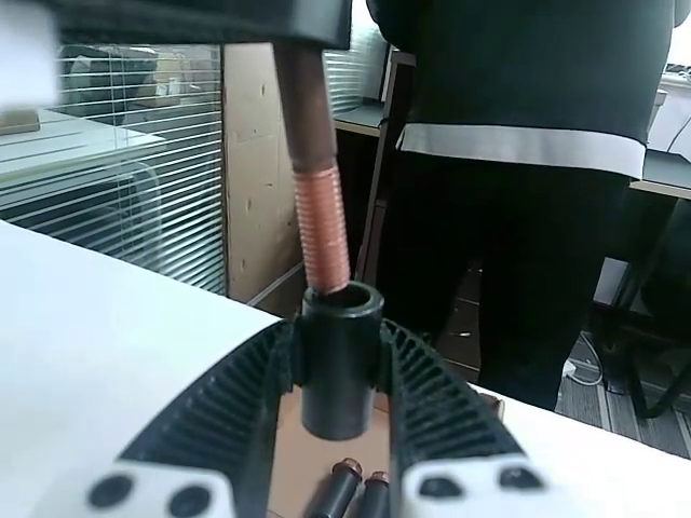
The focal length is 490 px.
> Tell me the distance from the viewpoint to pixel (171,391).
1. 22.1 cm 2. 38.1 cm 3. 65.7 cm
2. 38.1 cm
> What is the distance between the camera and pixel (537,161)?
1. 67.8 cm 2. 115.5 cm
1. 67.8 cm
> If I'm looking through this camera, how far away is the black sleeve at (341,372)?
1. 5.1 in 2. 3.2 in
1. 5.1 in
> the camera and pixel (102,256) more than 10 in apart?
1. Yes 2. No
1. Yes
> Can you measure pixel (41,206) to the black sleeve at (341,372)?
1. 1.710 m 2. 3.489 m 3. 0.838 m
3. 0.838 m
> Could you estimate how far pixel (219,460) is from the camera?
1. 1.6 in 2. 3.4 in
2. 3.4 in
